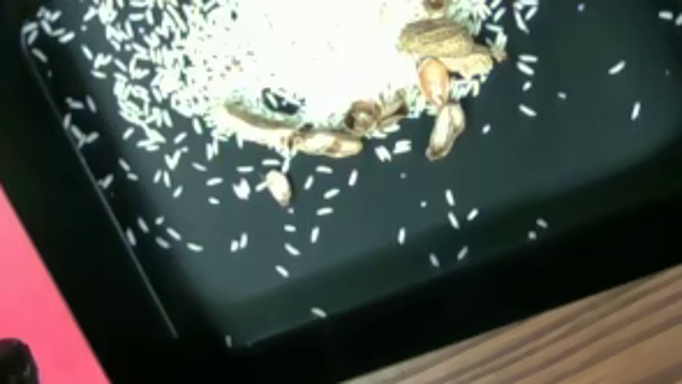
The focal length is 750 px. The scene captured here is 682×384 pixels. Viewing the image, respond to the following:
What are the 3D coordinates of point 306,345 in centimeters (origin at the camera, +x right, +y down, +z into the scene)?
(-1.4, 6.3, 32.6)

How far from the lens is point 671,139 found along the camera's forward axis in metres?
0.281

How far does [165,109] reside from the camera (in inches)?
12.04

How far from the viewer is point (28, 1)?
29.6 centimetres

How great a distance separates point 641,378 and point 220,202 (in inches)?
7.53

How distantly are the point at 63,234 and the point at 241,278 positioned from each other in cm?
7.3

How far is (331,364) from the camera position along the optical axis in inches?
12.26

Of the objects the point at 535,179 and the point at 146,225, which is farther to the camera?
the point at 146,225

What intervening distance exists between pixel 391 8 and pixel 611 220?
12.1 centimetres

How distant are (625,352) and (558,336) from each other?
2.9cm

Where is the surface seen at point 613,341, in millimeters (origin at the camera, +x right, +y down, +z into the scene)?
(114, 62, 314)

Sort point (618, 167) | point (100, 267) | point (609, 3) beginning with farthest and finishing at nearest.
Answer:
point (100, 267) → point (618, 167) → point (609, 3)

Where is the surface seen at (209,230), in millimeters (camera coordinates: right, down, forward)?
(-54, 15, 321)

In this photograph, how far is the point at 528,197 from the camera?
29.7cm

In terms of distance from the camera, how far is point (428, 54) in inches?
10.89

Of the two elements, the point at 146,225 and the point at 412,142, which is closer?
the point at 412,142

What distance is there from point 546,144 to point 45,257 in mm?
197

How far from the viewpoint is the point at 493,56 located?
27.8 cm

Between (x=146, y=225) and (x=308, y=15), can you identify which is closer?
(x=308, y=15)

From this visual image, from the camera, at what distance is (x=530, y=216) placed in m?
0.299

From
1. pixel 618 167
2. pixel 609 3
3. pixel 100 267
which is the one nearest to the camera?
pixel 609 3

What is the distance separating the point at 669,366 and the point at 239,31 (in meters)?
0.224

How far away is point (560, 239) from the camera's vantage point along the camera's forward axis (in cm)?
29.9
